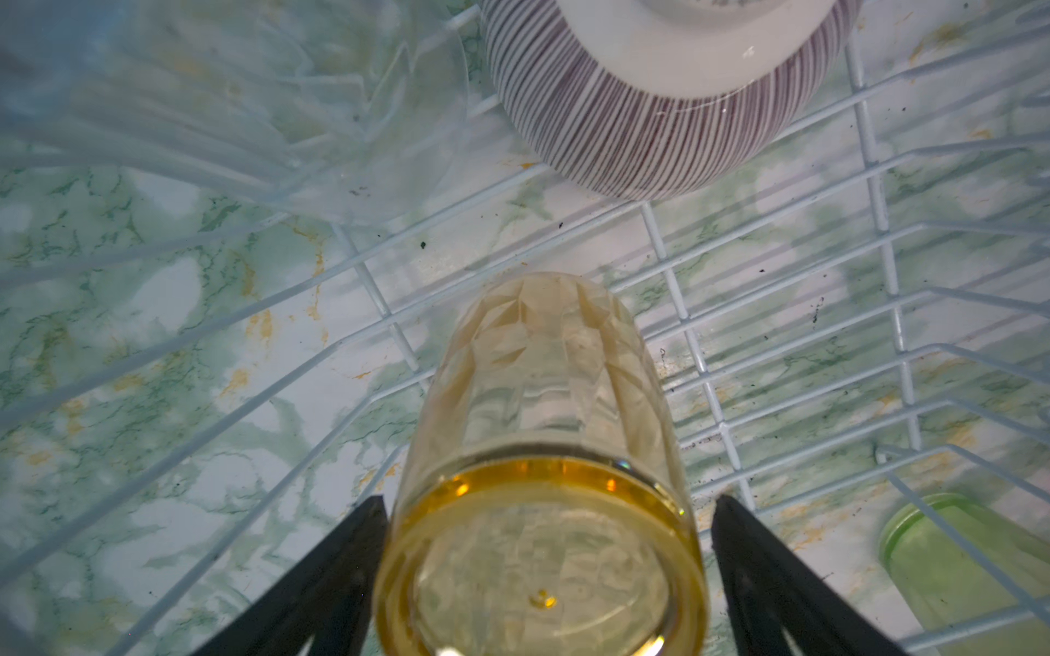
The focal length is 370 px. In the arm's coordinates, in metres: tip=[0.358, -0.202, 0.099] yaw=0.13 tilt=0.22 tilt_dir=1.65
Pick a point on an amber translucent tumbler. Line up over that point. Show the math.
Amber translucent tumbler: at (548, 456)
Spot straight below the gripper: (544, 516)
Error right in the picture ≈ 0.000 m
Error up in the picture ≈ 0.034 m
Picture right, in the arm's axes = (cos(yaw), sin(yaw)) = (cos(0.13), sin(0.13)) = (0.992, 0.130)
Picture up, in the arm's axes = (-sin(yaw), cos(yaw)) = (-0.130, 0.992)
Move = error right · picture right + error up · picture up = 0.000 · (0.992, 0.130) + 0.034 · (-0.130, 0.992) = (-0.004, 0.034) m
New position = tip + move = (0.358, -0.202) + (-0.004, 0.034) = (0.354, -0.168) m
Distance to move = √((-0.004)² + 0.034²) = 0.034 m
Lined up to begin with (within 0.02 m)? 0.034 ≥ 0.02, so no
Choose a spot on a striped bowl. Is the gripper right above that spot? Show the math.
Striped bowl: at (636, 144)
Spot straight below the gripper: (544, 516)
Error right in the picture ≈ 0.025 m
Error up in the picture ≈ 0.088 m
Picture right, in the arm's axes = (cos(yaw), sin(yaw)) = (cos(0.13), sin(0.13)) = (0.992, 0.130)
Picture up, in the arm's axes = (-sin(yaw), cos(yaw)) = (-0.130, 0.992)
Move = error right · picture right + error up · picture up = 0.025 · (0.992, 0.130) + 0.088 · (-0.130, 0.992) = (0.013, 0.091) m
New position = tip + move = (0.358, -0.202) + (0.013, 0.091) = (0.371, -0.111) m
Distance to move = √(0.013² + 0.091²) = 0.092 m
Lined up (within 0.02 m)? 0.092 ≥ 0.02, so no
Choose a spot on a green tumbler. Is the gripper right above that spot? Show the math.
Green tumbler: at (949, 591)
Spot straight below the gripper: (544, 516)
Error right in the picture ≈ 0.198 m
Error up in the picture ≈ -0.099 m
Picture right, in the arm's axes = (cos(yaw), sin(yaw)) = (cos(0.13), sin(0.13)) = (0.992, 0.130)
Picture up, in the arm's axes = (-sin(yaw), cos(yaw)) = (-0.130, 0.992)
Move = error right · picture right + error up · picture up = 0.198 · (0.992, 0.130) + (-0.099) · (-0.130, 0.992) = (0.209, -0.072) m
New position = tip + move = (0.358, -0.202) + (0.209, -0.072) = (0.567, -0.274) m
Distance to move = √(0.209² + (-0.072)²) = 0.221 m
Lined up (within 0.02 m)? 0.221 ≥ 0.02, so no
